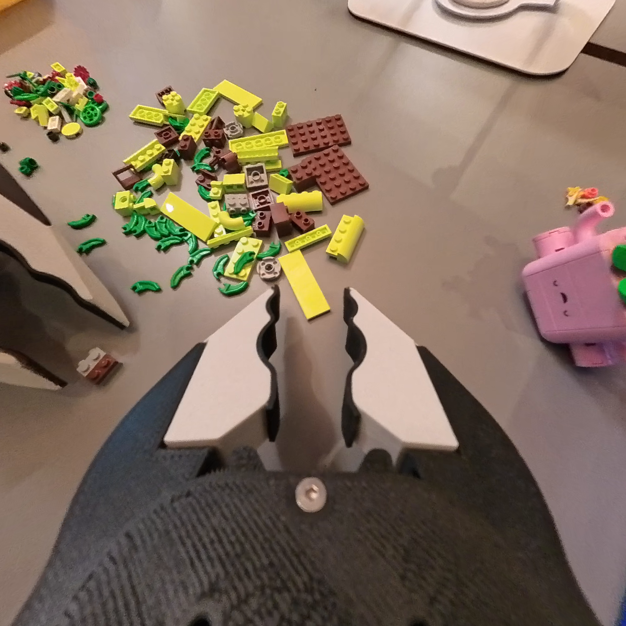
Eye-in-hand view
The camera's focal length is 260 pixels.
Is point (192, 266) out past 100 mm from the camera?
yes
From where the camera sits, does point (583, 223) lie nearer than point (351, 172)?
yes
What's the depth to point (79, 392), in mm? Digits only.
155
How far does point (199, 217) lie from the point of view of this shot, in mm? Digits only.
187
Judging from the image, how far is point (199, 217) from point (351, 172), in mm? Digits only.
117
